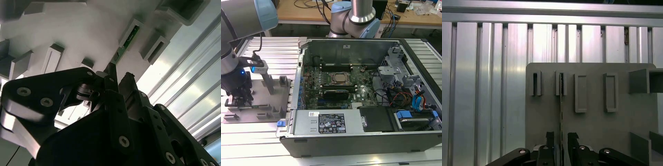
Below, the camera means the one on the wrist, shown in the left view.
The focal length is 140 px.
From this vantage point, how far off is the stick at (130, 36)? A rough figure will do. 16 cm
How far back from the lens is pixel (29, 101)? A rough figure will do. 7 cm
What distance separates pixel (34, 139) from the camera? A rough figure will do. 6 cm
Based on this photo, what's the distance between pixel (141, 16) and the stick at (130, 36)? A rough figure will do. 3 cm
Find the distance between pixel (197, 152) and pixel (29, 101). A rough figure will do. 10 cm
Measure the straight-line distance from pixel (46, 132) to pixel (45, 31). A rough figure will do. 16 cm
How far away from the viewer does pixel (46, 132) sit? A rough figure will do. 7 cm
